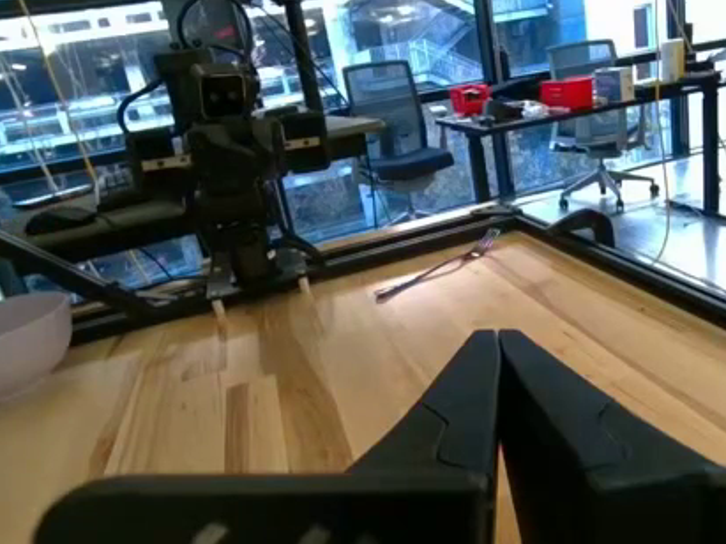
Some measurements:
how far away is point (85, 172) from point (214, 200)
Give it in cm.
About 306.2 cm.

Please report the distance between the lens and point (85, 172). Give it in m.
About 3.416 m.

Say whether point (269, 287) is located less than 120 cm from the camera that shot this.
Yes.

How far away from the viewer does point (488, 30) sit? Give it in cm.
About 374.9 cm.

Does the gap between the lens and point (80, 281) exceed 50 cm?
Yes.

